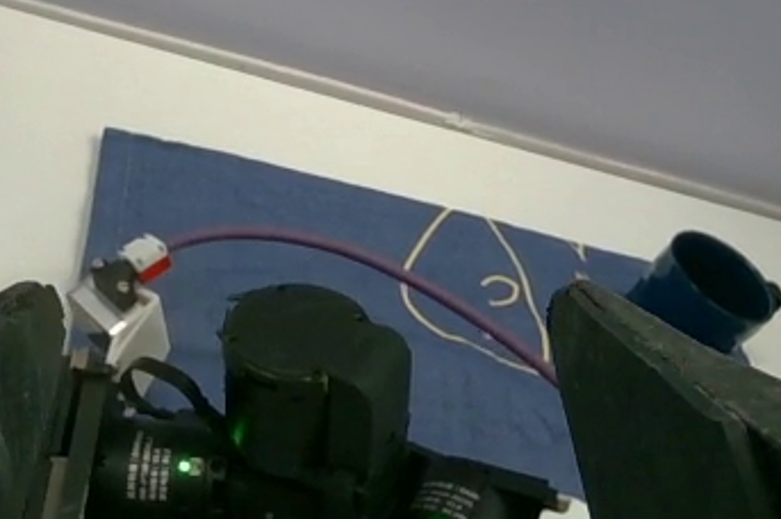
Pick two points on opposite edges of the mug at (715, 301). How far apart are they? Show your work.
True size ≈ 8.4 cm
Edge pixels: (659, 255), (752, 331)
Apparent size = √((752 − 659)² + (331 − 255)²) = 120 px
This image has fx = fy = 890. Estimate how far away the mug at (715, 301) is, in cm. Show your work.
Distance from the camera = focal length × true size / apparent size = 890 × 8.4 / 120 = 62.3 cm
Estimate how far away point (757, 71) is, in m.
0.832
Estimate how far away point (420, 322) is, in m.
0.606
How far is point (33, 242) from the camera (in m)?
0.538
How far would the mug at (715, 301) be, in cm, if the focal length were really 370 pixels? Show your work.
Distance from the camera = focal length × true size / apparent size = 370 × 8.4 / 120 = 25.9 cm
